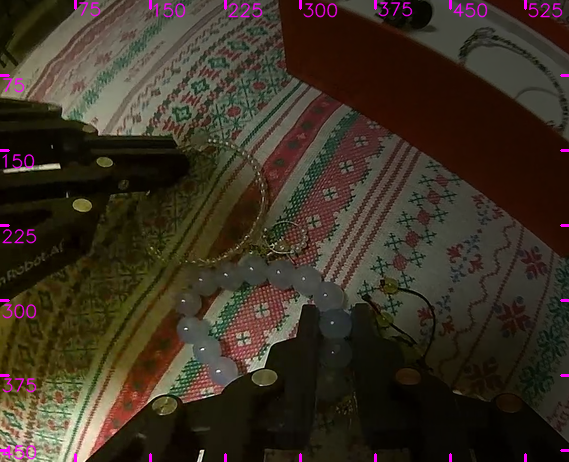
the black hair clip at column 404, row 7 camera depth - 11.7 cm
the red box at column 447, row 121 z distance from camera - 11.5 cm
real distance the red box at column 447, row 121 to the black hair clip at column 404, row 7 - 6.0 cm
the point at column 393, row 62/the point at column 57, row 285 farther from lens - The point at column 57, row 285
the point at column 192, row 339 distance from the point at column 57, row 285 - 8.1 cm
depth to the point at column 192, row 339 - 12.9 cm
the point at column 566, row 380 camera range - 9.3 cm
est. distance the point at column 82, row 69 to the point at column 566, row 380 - 37.4 cm
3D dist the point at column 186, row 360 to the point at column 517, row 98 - 18.5 cm
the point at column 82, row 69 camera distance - 21.1 cm
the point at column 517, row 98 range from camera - 11.1 cm
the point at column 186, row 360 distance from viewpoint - 12.7 cm
